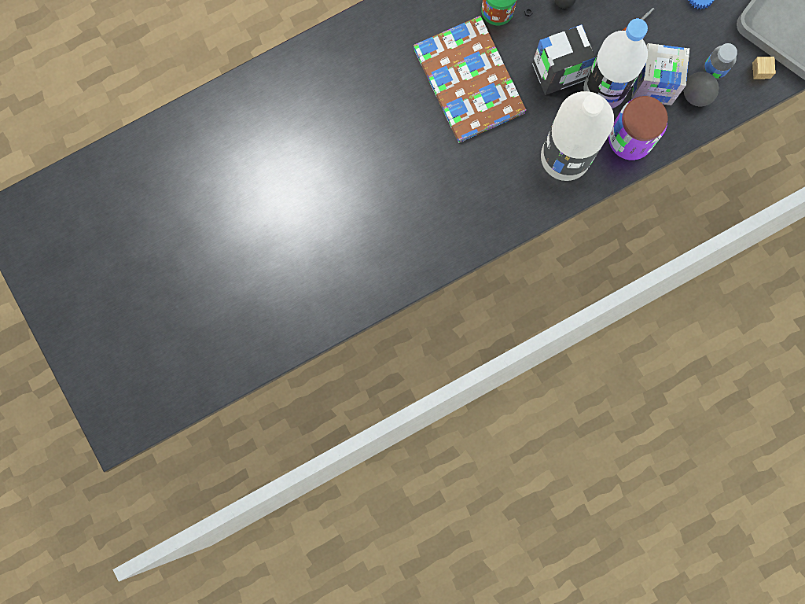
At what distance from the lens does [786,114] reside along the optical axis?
2.937 metres

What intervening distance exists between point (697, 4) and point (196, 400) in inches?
43.82

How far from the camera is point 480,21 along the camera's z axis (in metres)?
2.194

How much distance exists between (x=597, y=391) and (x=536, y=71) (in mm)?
915

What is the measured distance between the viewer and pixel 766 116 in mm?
2936

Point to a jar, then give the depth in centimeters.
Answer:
(638, 127), 205.3 centimeters

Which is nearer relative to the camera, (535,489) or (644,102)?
(644,102)

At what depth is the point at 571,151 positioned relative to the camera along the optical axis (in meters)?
1.991

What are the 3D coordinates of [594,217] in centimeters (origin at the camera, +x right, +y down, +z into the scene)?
(44.5, -19.6, 290.2)

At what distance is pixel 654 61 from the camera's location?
2.087 m

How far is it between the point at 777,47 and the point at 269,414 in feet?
4.429

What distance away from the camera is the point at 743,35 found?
221.0 cm

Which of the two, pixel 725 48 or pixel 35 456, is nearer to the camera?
pixel 725 48

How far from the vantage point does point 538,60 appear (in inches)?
84.49

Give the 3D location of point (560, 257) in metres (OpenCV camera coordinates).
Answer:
(0.366, -0.102, 2.889)

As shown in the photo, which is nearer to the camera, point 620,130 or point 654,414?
point 620,130

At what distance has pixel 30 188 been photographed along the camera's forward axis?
2171 millimetres

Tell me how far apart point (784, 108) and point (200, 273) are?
1527mm
